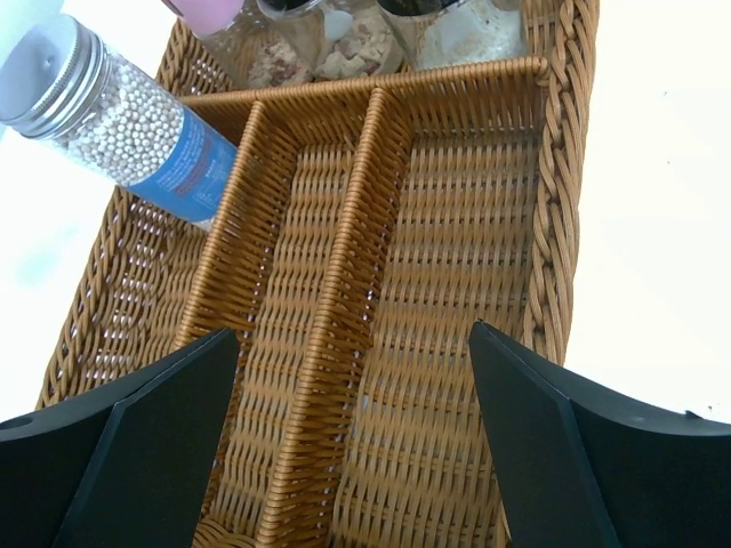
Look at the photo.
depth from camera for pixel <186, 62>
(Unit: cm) It's 33.4 cm away.
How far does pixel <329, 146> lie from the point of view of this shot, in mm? Somewhere near 306 mm.
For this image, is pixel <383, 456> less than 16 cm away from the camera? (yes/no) no
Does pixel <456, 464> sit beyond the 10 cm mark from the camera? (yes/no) yes
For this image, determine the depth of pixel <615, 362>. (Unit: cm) I'd say 21.0 cm.
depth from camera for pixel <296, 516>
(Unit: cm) Pixel <296, 516> sits about 20.7 cm away.
